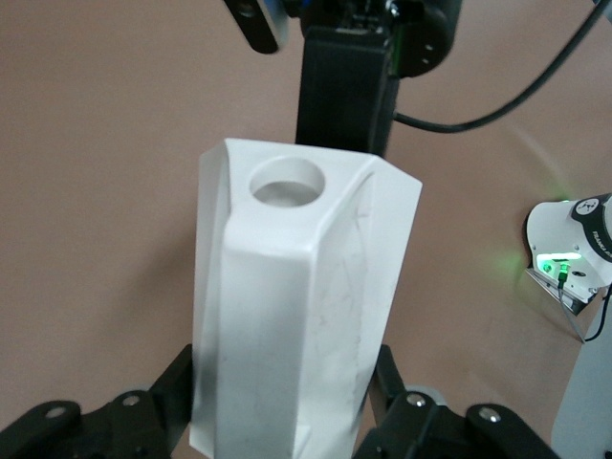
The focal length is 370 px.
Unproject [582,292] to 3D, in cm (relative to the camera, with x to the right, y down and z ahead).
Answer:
(52.3, 11.2, 70.1)

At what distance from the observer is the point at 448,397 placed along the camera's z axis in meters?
0.629

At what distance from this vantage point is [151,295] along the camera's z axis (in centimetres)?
50.2

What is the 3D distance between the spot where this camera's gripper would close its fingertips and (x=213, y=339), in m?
0.048

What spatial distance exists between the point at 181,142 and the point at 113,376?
13.08 inches

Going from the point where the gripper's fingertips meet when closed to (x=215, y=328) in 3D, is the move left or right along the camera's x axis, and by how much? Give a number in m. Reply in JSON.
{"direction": "left", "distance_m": 0.022}

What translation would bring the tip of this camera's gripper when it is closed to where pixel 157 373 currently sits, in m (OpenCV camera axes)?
(-0.191, 0.124, 0.326)

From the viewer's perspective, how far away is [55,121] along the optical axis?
49.3cm

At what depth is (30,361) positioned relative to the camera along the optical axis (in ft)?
1.460

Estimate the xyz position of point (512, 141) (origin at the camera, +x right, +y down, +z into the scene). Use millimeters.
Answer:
(410, -187, 743)

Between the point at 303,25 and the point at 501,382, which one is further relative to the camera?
the point at 501,382

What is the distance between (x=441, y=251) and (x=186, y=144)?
46.0cm

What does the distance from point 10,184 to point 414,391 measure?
55.2 centimetres

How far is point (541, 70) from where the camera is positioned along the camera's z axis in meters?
0.781

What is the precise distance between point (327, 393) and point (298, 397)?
0.029m

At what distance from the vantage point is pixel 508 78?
29.34 inches

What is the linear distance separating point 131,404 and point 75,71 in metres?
0.557

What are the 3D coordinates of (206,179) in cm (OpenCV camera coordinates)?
(-3.9, -2.0, 13.9)

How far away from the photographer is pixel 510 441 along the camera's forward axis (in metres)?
0.092

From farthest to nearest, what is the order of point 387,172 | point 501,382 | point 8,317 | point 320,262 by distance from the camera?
point 501,382 > point 8,317 > point 387,172 > point 320,262

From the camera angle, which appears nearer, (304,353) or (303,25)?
(304,353)

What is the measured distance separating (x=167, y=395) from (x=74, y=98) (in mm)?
530

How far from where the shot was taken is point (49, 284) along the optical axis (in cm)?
46.4

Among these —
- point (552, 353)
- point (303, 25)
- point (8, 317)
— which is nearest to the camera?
point (303, 25)

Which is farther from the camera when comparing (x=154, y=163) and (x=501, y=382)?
(x=501, y=382)

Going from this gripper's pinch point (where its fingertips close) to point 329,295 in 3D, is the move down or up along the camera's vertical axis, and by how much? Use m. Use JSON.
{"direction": "up", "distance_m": 0.041}

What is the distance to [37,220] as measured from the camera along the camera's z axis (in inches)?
18.50
